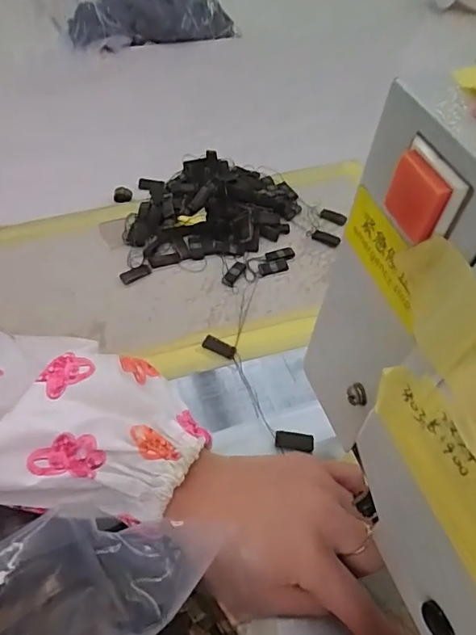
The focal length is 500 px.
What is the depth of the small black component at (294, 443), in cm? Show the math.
Opposite edges: (274, 440), (313, 443)
True size ~ 2.5 cm
Apparent size = sqrt((313 - 274)**2 + (443 - 440)**2) = 39 px
Depth = focal length * true size / apparent size = 500 * 2.5 / 39 = 32.1 cm
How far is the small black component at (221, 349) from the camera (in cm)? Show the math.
Opposite edges: (203, 340), (235, 355)
True size ~ 2.5 cm
Apparent size = sqrt((235 - 203)**2 + (355 - 340)**2) = 35 px
Depth = focal length * true size / apparent size = 500 * 2.5 / 35 = 35.7 cm
